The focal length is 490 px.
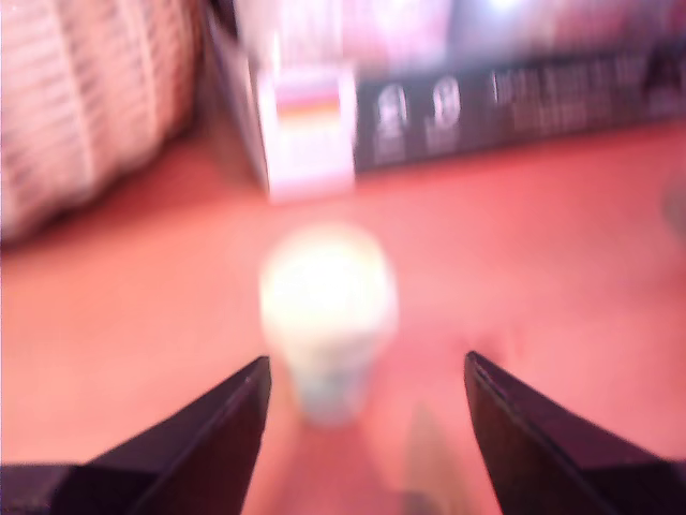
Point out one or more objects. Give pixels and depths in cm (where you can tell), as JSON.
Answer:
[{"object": "reddish-brown table", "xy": [568, 246], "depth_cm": 20.1}, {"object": "pale grey-green coffee capsule", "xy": [326, 311]}]

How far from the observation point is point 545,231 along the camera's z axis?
0.21 meters

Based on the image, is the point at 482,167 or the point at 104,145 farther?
the point at 482,167

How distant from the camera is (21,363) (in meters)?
0.16

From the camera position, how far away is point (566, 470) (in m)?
0.08

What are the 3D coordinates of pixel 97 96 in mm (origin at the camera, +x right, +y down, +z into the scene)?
(-93, -62, 186)

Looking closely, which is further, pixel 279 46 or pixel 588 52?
pixel 588 52

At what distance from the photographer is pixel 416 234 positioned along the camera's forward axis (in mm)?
206

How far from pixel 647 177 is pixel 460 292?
129mm

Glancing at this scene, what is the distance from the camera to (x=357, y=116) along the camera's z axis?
210 millimetres

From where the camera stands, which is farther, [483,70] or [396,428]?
[483,70]

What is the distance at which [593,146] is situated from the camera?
0.26 meters

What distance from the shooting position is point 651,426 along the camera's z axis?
143 mm

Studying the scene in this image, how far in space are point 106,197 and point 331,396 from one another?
144 millimetres

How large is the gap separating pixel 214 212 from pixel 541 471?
0.17 metres

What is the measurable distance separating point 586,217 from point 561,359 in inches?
3.28

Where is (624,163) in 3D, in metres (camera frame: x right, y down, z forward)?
(0.142, -0.047, 0.246)

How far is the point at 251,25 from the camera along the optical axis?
19.7 cm
